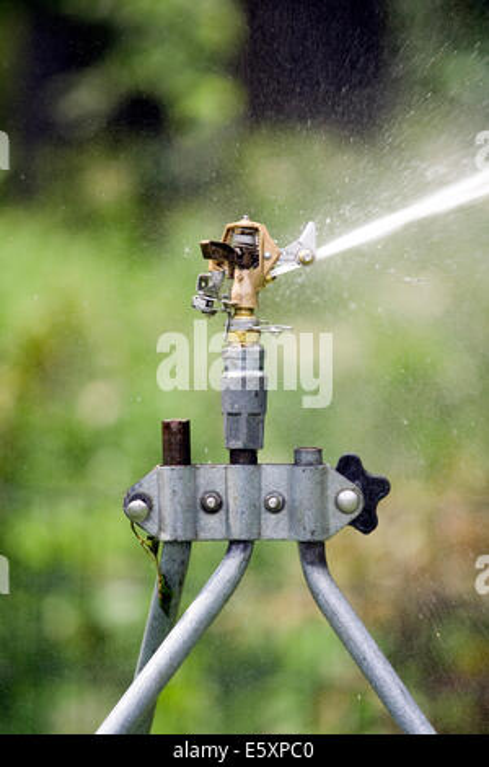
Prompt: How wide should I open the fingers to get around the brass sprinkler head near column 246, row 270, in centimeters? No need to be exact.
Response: around 11 cm

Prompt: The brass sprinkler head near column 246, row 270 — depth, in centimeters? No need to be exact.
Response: around 98 cm

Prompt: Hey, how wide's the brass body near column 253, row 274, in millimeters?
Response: around 47 mm

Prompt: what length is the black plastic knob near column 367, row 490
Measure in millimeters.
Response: around 58 mm

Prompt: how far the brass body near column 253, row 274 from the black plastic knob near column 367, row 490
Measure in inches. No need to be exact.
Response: around 7 in

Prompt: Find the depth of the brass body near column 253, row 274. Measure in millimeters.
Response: around 984 mm

